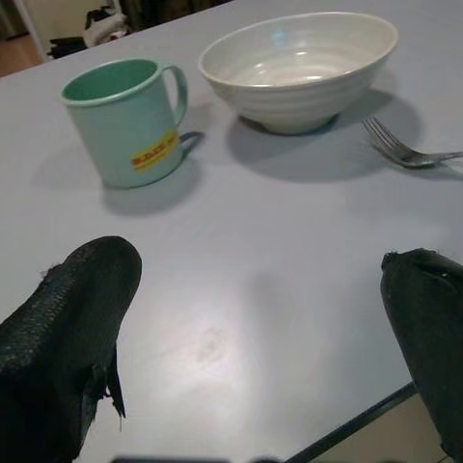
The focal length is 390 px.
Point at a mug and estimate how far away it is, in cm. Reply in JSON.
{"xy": [126, 121], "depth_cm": 27.9}
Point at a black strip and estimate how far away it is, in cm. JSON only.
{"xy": [321, 444], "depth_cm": 16.3}
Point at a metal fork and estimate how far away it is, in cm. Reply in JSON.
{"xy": [392, 149], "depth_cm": 29.5}
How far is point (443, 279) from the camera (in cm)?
7.7
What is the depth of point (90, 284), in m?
0.07
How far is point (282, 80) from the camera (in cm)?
37.7
